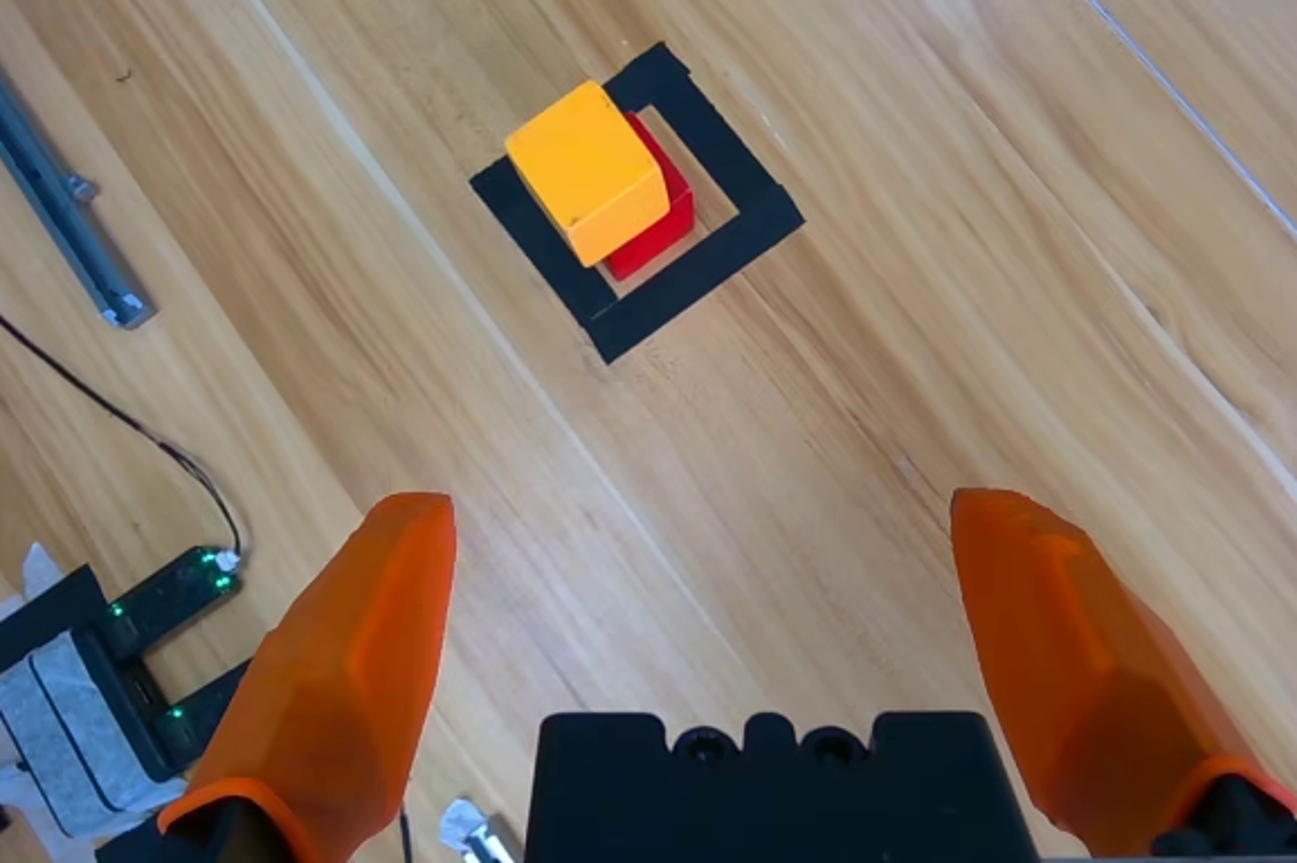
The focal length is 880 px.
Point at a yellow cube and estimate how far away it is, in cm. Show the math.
Location: (583, 160)
Opposite edges: (546, 109), (636, 235)
Size in pixels = √((636 - 546)² + (235 - 109)²) = 155 px
Actual size ≈ 5.2 cm
Distance = focal length × actual size / size in pixels = 880 × 5.2 / 155 = 29.5 cm
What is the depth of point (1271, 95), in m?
0.359
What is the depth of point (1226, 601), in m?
0.342
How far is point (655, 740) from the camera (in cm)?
8.0
